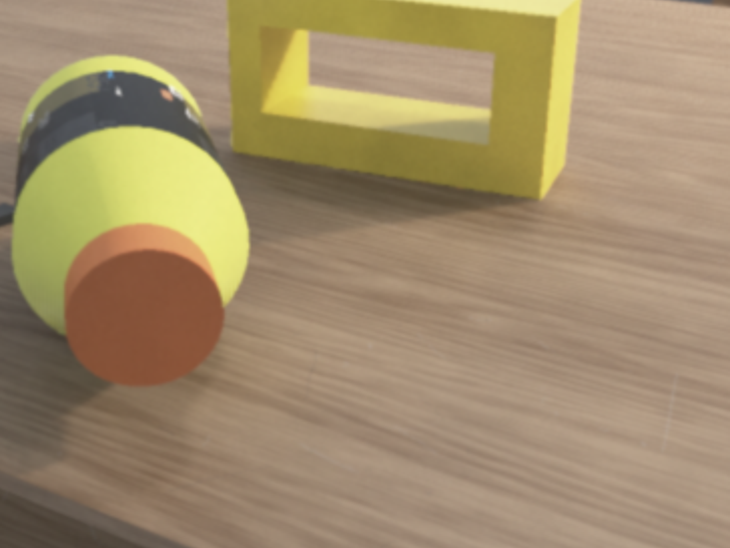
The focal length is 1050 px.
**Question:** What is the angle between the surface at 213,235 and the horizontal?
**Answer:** Approx. 68°

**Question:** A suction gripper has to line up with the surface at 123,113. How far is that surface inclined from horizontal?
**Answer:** Approx. 2°

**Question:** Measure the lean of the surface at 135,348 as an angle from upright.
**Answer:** Approx. 0°

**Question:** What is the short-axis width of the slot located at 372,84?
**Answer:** Approx. 30 mm

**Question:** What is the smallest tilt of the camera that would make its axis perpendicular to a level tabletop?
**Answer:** Approx. 64°

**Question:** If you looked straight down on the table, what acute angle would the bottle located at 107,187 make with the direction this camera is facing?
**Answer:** Approx. 16°

